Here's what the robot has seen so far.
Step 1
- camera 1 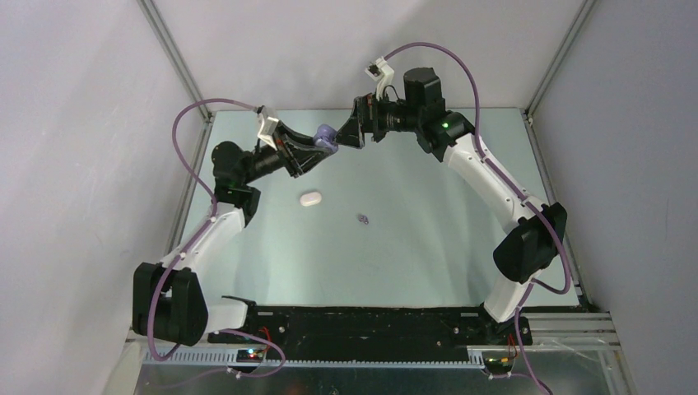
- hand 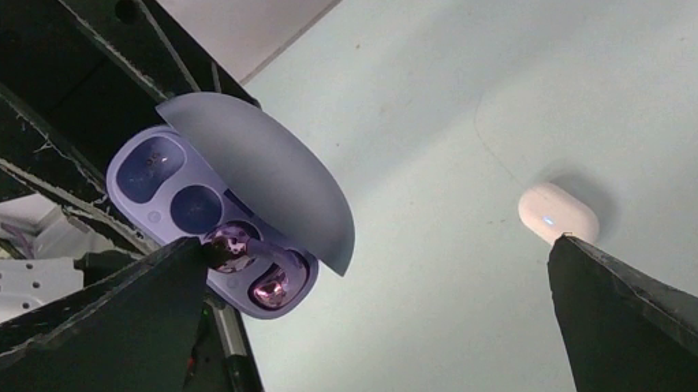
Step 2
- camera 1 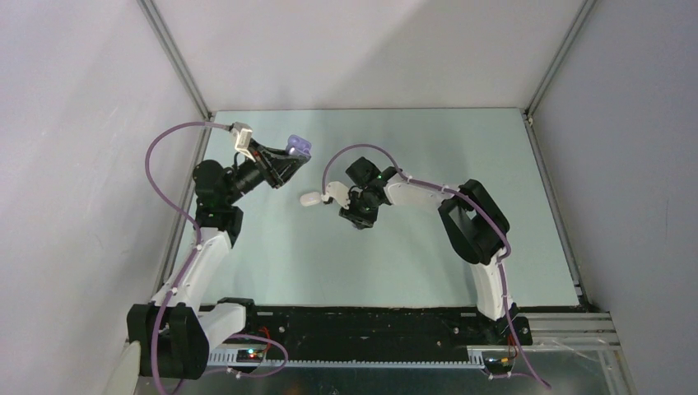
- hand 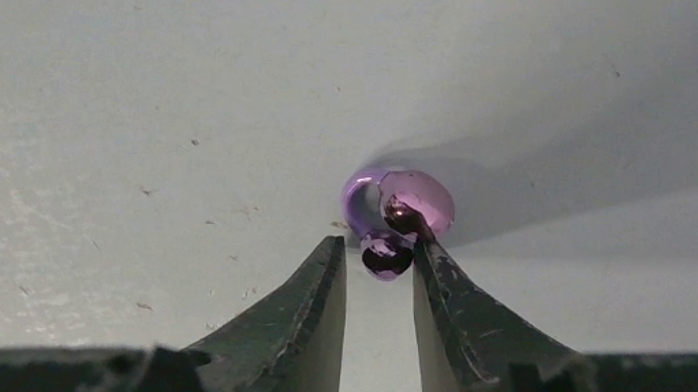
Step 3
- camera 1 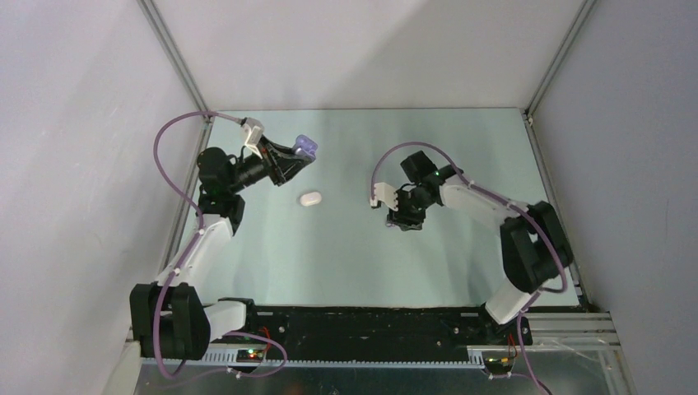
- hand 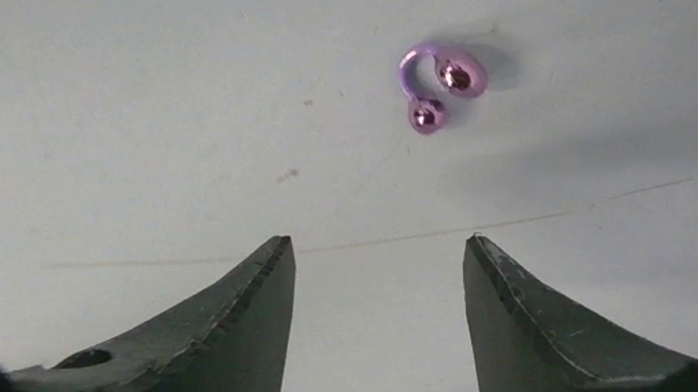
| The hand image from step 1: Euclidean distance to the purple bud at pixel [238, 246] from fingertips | 3.5 centimetres |
